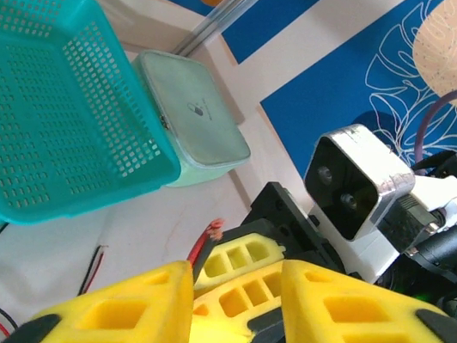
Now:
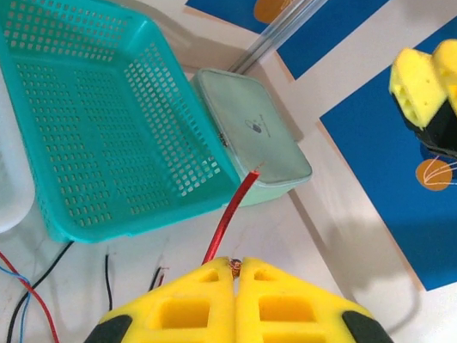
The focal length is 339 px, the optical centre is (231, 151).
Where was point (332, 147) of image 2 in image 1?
[271, 130]
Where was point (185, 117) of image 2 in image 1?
[127, 99]
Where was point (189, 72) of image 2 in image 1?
[131, 51]
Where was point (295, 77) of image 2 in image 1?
[239, 62]
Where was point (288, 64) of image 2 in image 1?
[232, 49]
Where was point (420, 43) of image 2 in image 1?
[351, 38]
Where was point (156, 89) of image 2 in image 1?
[97, 70]
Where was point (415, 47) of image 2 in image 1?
[347, 41]
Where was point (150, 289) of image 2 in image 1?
[90, 266]
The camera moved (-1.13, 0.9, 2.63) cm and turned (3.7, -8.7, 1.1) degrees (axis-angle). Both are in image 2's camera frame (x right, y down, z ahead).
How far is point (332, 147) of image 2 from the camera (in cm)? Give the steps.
Same point in image 1: (271, 130)
Lens distortion: small
Corrected for the turn = (271, 130) rotated by (-3.7, 8.7, -1.1) degrees = (324, 150)
Disparity in x = 324 - 332 = -8 px, too small to triangulate
Depth by eye ~ 76.7 cm
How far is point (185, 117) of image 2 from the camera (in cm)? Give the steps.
Same point in image 1: (127, 99)
Lens distortion: small
Corrected for the turn = (127, 99) rotated by (-3.7, 8.7, -1.1) degrees = (181, 124)
Disparity in y = 124 - 117 = 7 px, too small to triangulate
Depth by eye ~ 52.2 cm
